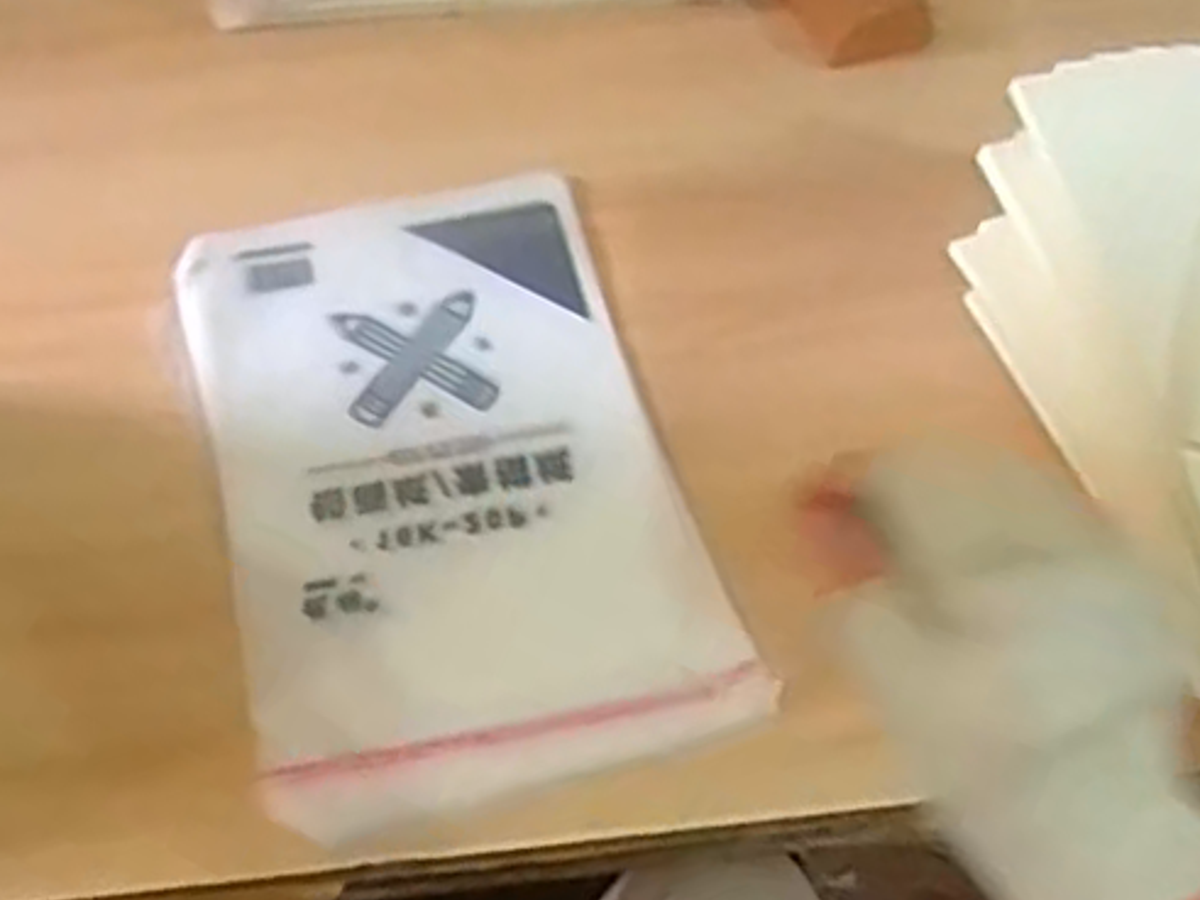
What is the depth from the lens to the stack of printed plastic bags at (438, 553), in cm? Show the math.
Opposite edges: (366, 204), (532, 788)
True size across the view: about 29.0 cm
Size in the image = sqrt((532 - 366)^2 + (788 - 204)^2) = 607 px
Focal length: about 1360 px
Depth = focal length * true size / size in the image = 1360 * 29.0 / 607 = 65.0 cm
